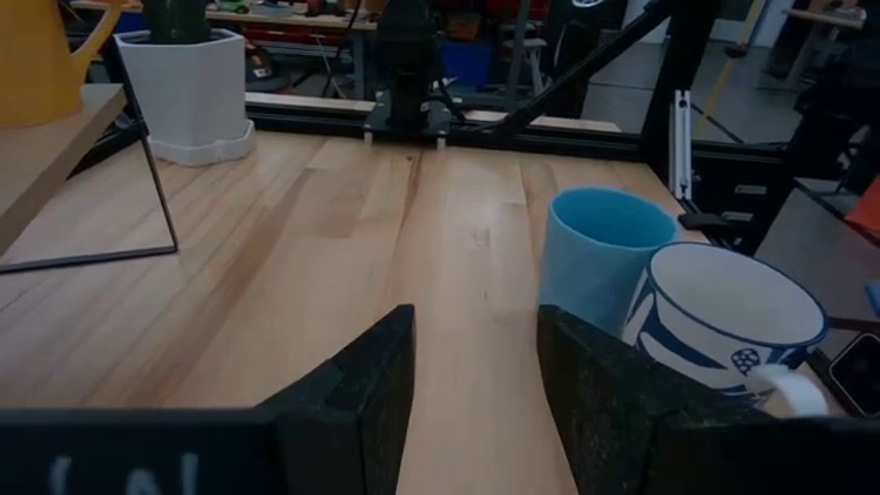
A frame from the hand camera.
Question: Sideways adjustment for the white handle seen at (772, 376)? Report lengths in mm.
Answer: The arm's lateral step to align the jaws with the white handle seen at (772, 376) is 137 mm right.

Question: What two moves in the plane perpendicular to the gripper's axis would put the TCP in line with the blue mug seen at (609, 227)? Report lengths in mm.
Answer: Aligning the claw with the blue mug seen at (609, 227) in the end effector's frame takes 120 mm right and 46 mm down.

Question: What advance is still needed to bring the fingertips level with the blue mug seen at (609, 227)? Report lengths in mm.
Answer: Along where the gripper points, the separation between its tips and the blue mug seen at (609, 227) is 240 mm.

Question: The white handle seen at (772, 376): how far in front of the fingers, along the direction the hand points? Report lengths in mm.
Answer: Ignoring sideways offset, the white handle seen at (772, 376) is ahead of the fingertips along the approach axis by 70 mm.

